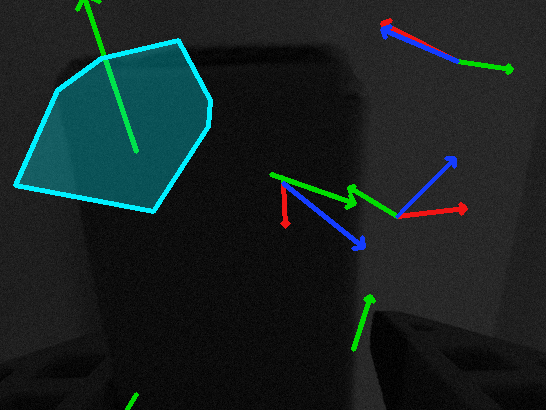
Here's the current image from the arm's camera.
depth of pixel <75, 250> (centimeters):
10.6
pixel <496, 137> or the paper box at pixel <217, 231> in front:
paper box at pixel <217, 231>
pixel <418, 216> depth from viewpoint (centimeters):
24.1
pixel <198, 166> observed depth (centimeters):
4.7
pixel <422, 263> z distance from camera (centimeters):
26.4
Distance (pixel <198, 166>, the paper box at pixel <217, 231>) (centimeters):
1.0
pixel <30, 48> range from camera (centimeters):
8.8
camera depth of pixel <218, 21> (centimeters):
11.7
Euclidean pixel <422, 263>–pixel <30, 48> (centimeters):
26.9
